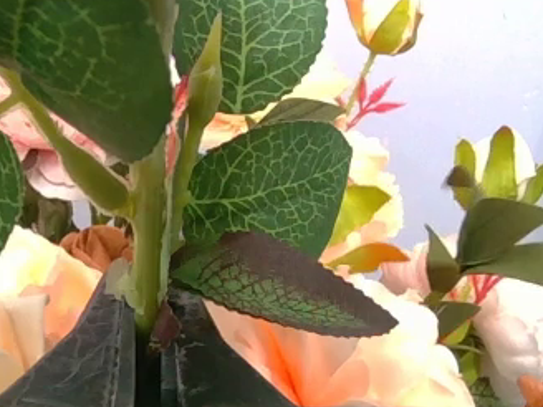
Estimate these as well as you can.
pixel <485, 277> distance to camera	25 centimeters
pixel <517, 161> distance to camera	24 centimeters
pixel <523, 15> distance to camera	54 centimeters
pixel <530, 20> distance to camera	55 centimeters
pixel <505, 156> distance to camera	24 centimeters
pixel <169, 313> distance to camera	12 centimeters
